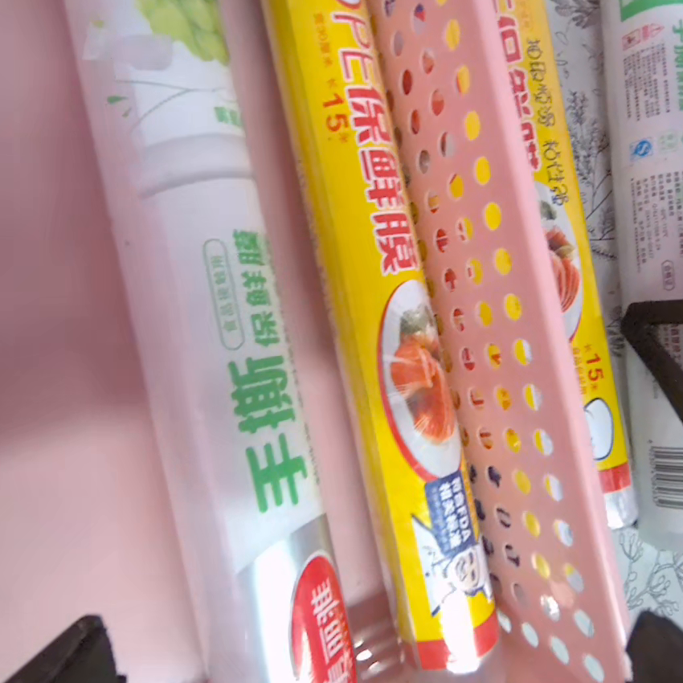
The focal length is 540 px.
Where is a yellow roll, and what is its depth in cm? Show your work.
Pixel: (361, 229)
Edge pixels: (319, 266), (418, 244)
Size in pixels = √((418 - 319)² + (266 - 244)²) = 101 px
Physical size ≈ 3.7 cm
Distance from the camera = focal length · physical size / size in pixels = 540 · 3.7 / 101 = 19.8 cm
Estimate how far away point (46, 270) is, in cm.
18.5
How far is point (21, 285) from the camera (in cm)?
18.2
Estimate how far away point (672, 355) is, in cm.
25.2
